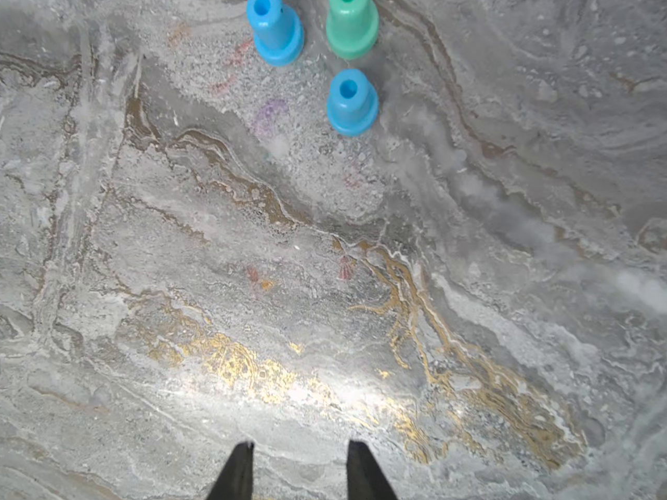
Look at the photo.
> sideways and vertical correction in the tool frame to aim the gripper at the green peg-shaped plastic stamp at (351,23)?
2.0 cm right, 10.8 cm up.
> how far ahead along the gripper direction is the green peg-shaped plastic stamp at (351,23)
12.5 cm.
